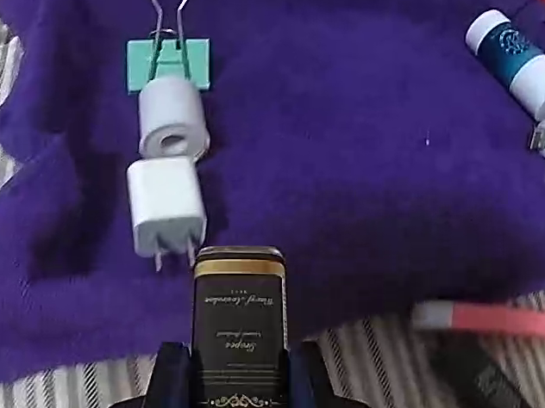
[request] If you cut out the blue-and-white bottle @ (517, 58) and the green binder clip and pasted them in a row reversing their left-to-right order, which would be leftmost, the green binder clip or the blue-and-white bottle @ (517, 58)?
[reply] The blue-and-white bottle.
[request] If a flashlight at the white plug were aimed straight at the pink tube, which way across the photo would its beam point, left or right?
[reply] Right.
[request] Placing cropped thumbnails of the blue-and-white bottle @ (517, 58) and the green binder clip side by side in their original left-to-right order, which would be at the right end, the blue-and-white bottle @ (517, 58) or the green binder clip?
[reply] The blue-and-white bottle.
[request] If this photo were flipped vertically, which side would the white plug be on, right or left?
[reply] Left.
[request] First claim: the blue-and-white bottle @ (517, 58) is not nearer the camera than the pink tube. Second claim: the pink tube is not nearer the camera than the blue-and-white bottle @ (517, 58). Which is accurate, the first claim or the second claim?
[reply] The first claim.
